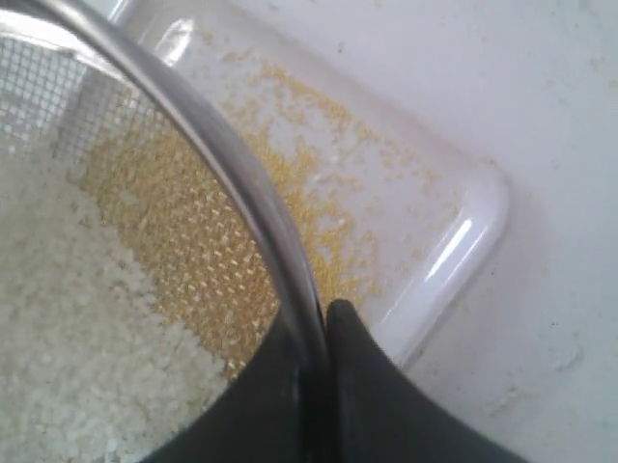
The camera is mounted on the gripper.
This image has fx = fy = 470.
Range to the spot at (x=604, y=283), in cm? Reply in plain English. From the lens, the spot at (x=604, y=283) is about 21.1 centimetres away.
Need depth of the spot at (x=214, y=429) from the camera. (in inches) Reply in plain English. In camera coordinates, the spot at (x=214, y=429) has a depth of 2.7 inches.
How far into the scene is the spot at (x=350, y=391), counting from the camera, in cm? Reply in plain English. The spot at (x=350, y=391) appears at a camera distance of 7.7 centimetres.
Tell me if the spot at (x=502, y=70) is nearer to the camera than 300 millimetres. Yes.
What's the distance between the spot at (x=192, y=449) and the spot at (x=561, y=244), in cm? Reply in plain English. Taking depth into account, the spot at (x=192, y=449) and the spot at (x=561, y=244) are 19.5 centimetres apart.
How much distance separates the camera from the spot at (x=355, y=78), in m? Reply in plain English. The spot at (x=355, y=78) appears at a camera distance of 0.208 metres.
